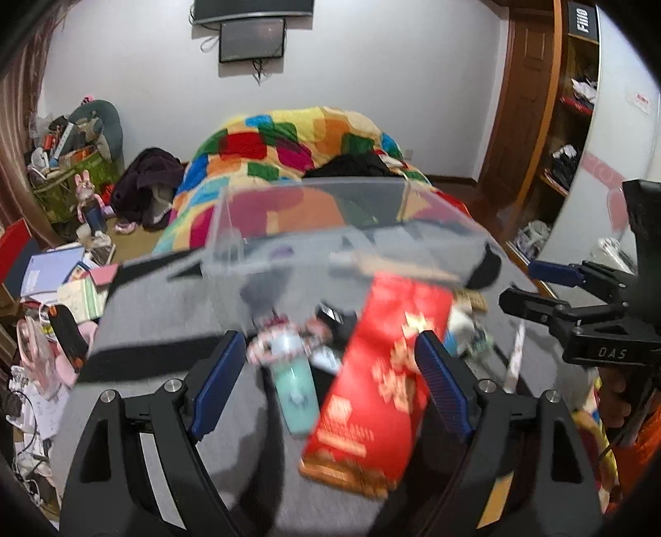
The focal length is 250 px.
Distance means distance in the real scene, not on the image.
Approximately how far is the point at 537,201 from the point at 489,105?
4.123 feet

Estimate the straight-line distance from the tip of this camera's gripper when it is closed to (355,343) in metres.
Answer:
0.02

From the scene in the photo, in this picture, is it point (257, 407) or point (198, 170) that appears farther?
point (198, 170)

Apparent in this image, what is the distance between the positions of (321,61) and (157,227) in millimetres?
1431

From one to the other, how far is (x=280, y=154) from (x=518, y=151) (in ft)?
6.64

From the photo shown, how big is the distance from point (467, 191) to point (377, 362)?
8.267 feet

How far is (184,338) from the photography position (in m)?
0.19

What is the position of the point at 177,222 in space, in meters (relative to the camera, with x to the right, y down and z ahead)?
(-0.361, -0.105, 0.511)

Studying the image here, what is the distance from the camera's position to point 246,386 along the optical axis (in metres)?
0.16

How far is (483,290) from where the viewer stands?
0.874ft

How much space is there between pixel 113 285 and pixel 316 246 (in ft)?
0.89

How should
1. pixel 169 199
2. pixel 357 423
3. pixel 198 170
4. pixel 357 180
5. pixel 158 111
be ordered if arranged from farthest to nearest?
pixel 158 111 > pixel 169 199 > pixel 198 170 > pixel 357 180 > pixel 357 423

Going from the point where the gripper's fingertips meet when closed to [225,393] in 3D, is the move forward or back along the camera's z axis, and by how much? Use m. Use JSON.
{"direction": "back", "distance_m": 0.050}

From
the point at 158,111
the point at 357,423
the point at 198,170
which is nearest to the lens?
the point at 357,423

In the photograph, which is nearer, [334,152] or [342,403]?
[342,403]

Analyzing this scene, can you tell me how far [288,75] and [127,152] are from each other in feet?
4.07

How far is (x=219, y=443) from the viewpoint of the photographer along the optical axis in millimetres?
124

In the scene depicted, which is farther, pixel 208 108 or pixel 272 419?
pixel 208 108

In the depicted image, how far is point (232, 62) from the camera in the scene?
1.11 meters

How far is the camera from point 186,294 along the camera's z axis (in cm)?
22.1

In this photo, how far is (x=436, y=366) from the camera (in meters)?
0.09

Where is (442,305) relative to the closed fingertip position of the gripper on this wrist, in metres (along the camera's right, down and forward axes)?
(0.068, -0.011, 0.012)

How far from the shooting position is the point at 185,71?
1.04 m

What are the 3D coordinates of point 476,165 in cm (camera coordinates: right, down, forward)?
(150.4, -104.4, 215.4)

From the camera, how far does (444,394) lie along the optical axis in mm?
75

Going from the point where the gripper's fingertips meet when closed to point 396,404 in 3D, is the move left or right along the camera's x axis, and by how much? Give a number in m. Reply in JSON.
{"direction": "right", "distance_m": 0.036}

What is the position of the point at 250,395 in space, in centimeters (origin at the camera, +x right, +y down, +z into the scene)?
(-5.7, 9.2, 15.7)
